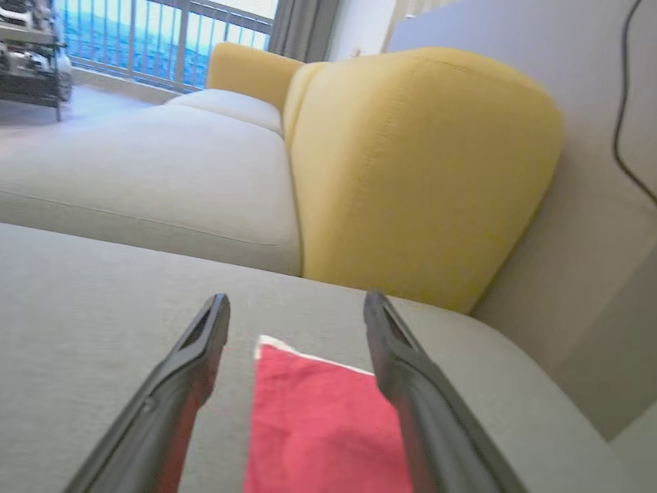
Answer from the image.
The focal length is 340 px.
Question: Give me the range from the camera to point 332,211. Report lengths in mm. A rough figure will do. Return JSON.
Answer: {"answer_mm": 568}

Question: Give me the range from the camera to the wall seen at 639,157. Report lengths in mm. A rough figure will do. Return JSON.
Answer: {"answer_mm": 452}

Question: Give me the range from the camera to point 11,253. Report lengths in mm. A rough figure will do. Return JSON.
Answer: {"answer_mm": 283}

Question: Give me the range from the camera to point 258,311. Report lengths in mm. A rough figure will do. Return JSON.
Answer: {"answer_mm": 322}

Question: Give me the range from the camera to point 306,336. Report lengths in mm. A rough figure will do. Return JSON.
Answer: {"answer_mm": 311}

